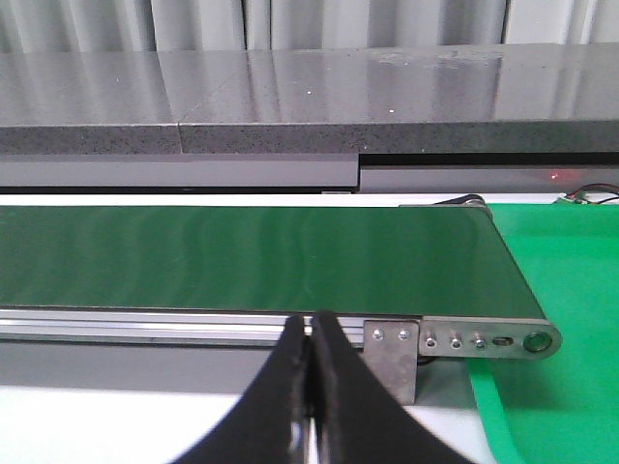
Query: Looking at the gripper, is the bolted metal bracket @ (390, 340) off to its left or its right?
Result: right
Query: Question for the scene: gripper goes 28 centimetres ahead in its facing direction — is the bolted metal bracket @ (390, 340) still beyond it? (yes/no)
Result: no
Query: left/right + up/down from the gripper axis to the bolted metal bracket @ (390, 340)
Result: right: 4.7 centimetres, down: 10.1 centimetres
